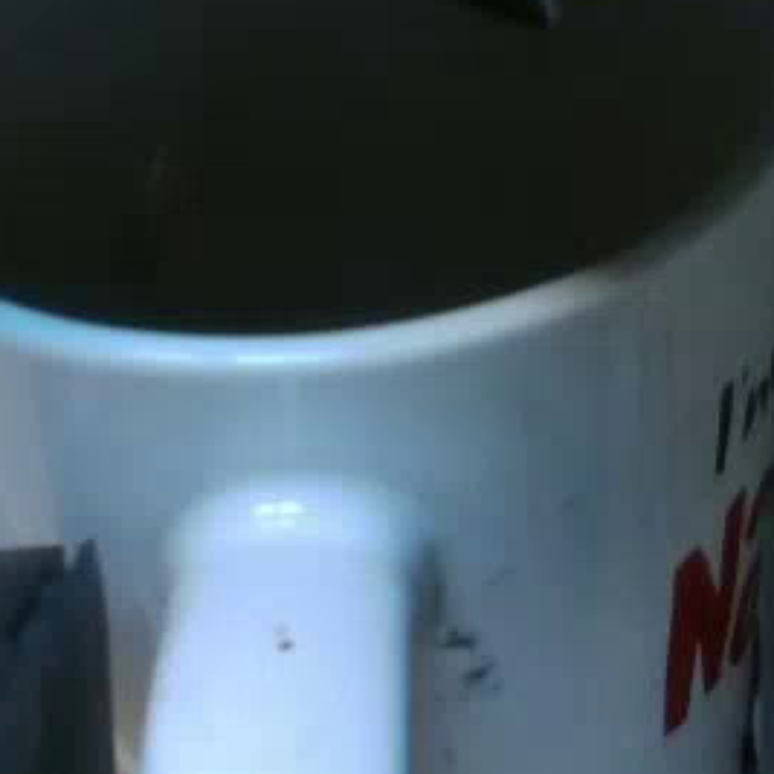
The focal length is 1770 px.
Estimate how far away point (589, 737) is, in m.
0.145
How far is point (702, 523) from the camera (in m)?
0.144
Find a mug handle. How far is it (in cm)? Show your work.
Position in the image: (285, 676)
Endpoints: (152, 694), (409, 703)
Apparent size = sqrt((409 - 152)^2 + (703 - 694)^2) = 257 px
Actual size ≈ 1.6 cm
Distance = focal length * actual size / apparent size = 1770 * 1.6 / 257 = 11.0 cm
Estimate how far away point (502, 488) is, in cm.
12.6
